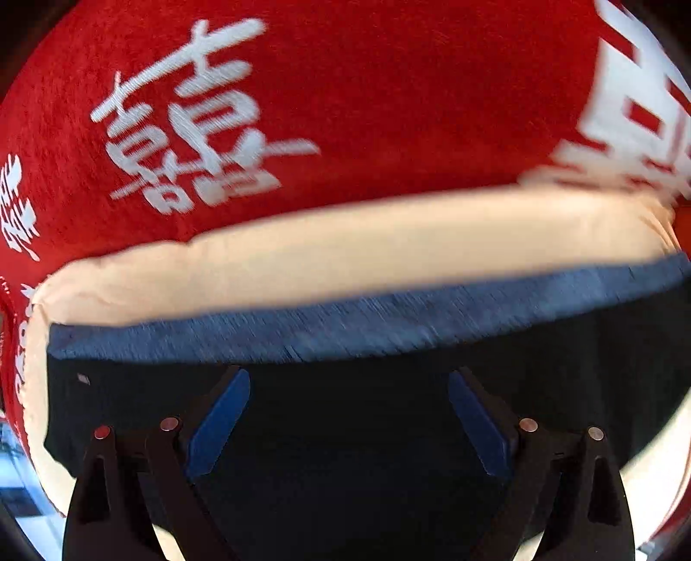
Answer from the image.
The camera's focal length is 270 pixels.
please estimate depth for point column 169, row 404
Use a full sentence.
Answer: Along the camera's viewing axis, point column 169, row 404 is 16.6 cm out.
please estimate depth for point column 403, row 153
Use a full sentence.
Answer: Along the camera's viewing axis, point column 403, row 153 is 17.1 cm out.
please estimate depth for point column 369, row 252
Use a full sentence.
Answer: Along the camera's viewing axis, point column 369, row 252 is 19.6 cm out.
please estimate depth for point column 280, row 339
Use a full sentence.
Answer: Along the camera's viewing axis, point column 280, row 339 is 15.2 cm out.
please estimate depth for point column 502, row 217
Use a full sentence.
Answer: Along the camera's viewing axis, point column 502, row 217 is 19.0 cm out.
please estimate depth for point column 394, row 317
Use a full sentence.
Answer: Along the camera's viewing axis, point column 394, row 317 is 14.8 cm out.
